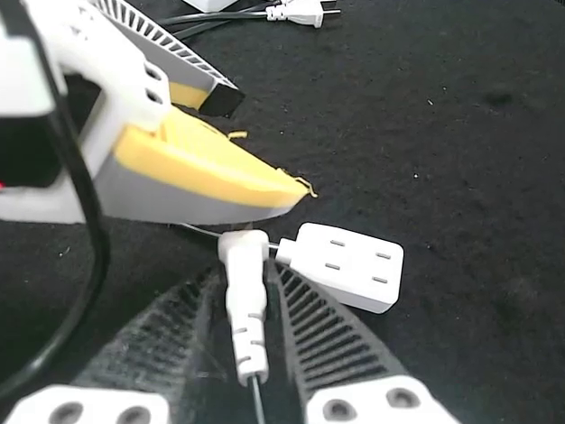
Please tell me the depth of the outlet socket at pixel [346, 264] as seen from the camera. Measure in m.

0.182m

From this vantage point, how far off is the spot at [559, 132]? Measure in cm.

26.7cm

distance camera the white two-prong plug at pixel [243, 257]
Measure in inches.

4.6in

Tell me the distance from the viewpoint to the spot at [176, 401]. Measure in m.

0.075m

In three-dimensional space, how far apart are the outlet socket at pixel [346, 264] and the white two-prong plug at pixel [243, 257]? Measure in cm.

7.8cm

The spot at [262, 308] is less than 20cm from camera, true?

yes

